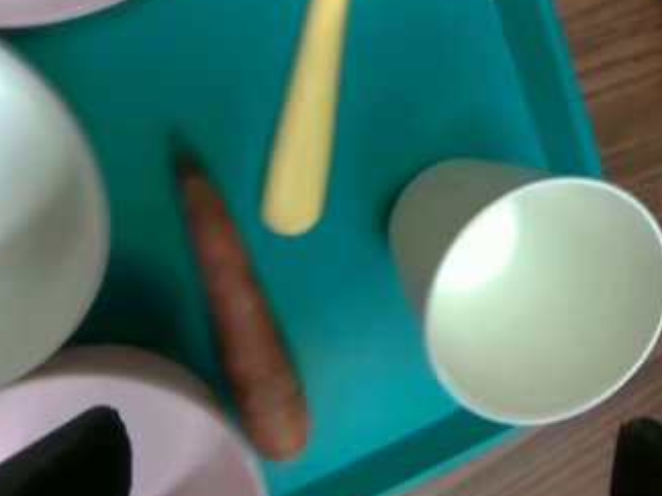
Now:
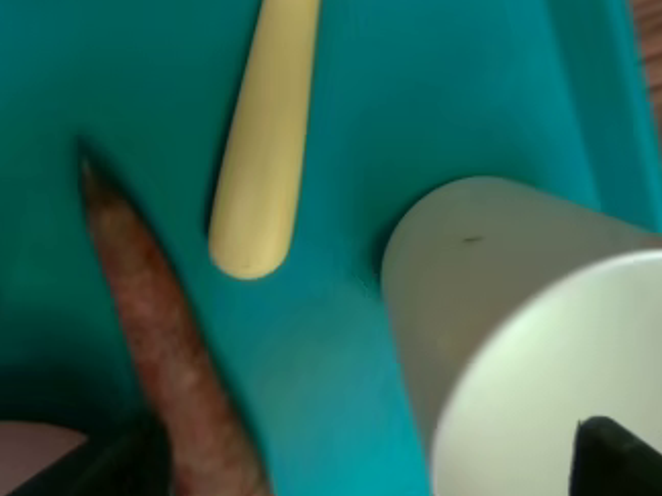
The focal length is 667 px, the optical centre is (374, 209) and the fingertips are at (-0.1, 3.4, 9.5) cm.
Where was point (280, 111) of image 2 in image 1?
[314, 107]
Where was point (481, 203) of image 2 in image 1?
[461, 167]
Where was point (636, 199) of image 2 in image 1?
[575, 165]
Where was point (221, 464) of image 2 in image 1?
[270, 372]
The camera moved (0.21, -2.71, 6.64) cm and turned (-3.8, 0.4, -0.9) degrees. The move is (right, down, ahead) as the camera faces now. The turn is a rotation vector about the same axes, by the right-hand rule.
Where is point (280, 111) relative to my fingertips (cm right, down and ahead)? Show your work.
Match in image 1: (314, 107)
Lens distortion: small
Corrected for the turn = (314, 107) rotated by (3.8, -0.4, 0.9) degrees = (311, 60)
Shift in y = 60 - 111 = -51 px
Pixels from centre = 60 - 209 = -149 px
Depth = (focal length · move down - pixels from centre · move ahead) / shift = (667 · (-2.71) - (-149) · 6.64) / (-51) = (-1807.57 - (-989.36)) / (-51) = -818.21 / (-51) = 16.0 cm
Right of the camera = (x - centre x) · depth / focal length = (280 - 374) · 16.0 / 667 = -2.3 cm
Down from the camera = (y - centre y) · depth / focal length = (111 - 209) · 16.0 / 667 = -2.4 cm
Offset = (right, down, depth) - fingertips = (-2.3, -2.4, 16.0) - (-0.1, 3.4, 9.5) = (-2.2, -5.8, 6.5) cm
Would closing now pinch that exact spot? no
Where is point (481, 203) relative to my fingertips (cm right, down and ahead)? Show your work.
Match in image 1: (461, 167)
Lens distortion: small
Corrected for the turn = (461, 167) rotated by (3.8, -0.4, 0.9) degrees = (458, 124)
Shift in y = 124 - 203 = -79 px
Pixels from centre = 124 - 209 = -85 px
Depth = (focal length · move down - pixels from centre · move ahead) / shift = (667 · (-2.71) - (-85) · 6.64) / (-79) = (-1807.57 - (-564.4)) / (-79) = -1243.17 / (-79) = 15.7 cm
Right of the camera = (x - centre x) · depth / focal length = (481 - 374) · 15.7 / 667 = 2.5 cm
Down from the camera = (y - centre y) · depth / focal length = (203 - 209) · 15.7 / 667 = -0.1 cm
Offset = (right, down, depth) - fingertips = (2.5, -0.1, 15.7) - (-0.1, 3.4, 9.5) = (2.6, -3.5, 6.2) cm
Would closing now pinch that exact spot? no
